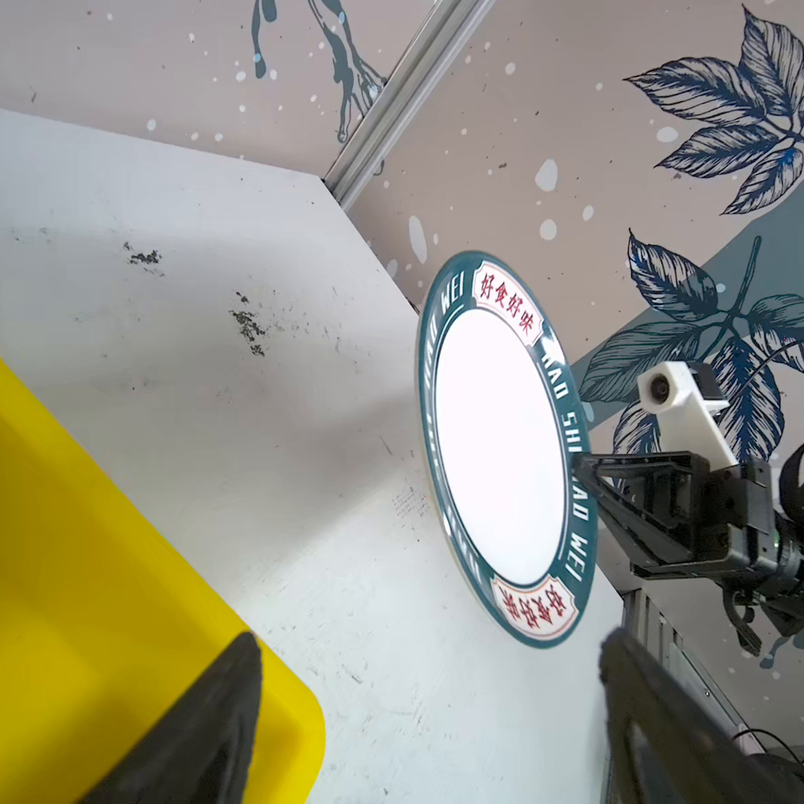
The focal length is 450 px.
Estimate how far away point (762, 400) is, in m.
0.520
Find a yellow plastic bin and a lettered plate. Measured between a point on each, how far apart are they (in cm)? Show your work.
Yellow plastic bin: at (5, 626), depth ≈ 19.7 cm
Lettered plate: at (506, 431), depth ≈ 24.4 cm
Gap across the image ≈ 23.9 cm
Depth gap = 24.4 - 19.7 = 4.7 cm
Straight-line distance = √(gap across the image² + depth gap²) = √(23.9² + 4.7²) = 24.4 cm
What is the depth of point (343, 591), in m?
0.323
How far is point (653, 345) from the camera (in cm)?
56.1
